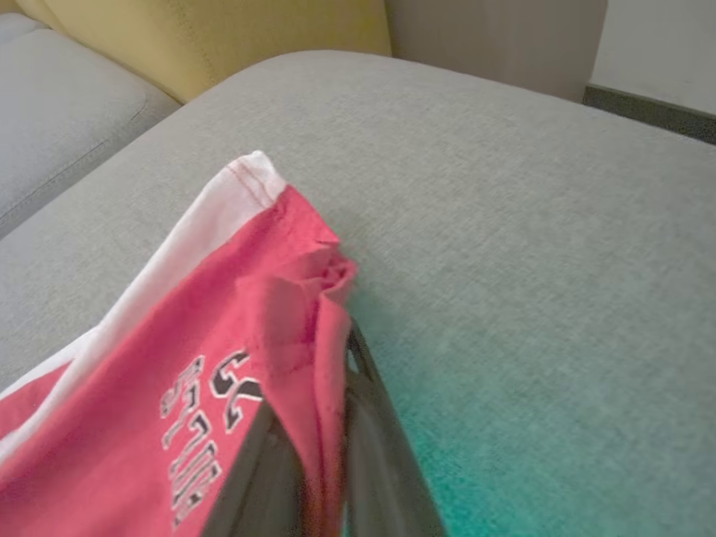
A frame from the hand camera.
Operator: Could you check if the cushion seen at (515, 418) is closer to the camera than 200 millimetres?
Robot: Yes
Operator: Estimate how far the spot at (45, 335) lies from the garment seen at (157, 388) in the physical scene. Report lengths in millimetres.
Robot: Roughly 111 millimetres
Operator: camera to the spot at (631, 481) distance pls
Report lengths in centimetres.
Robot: Roughly 11.0 centimetres
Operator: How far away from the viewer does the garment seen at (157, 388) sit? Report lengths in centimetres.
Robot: Roughly 12.7 centimetres
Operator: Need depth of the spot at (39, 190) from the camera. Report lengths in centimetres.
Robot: Roughly 41.0 centimetres
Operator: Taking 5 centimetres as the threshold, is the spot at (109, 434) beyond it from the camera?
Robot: Yes
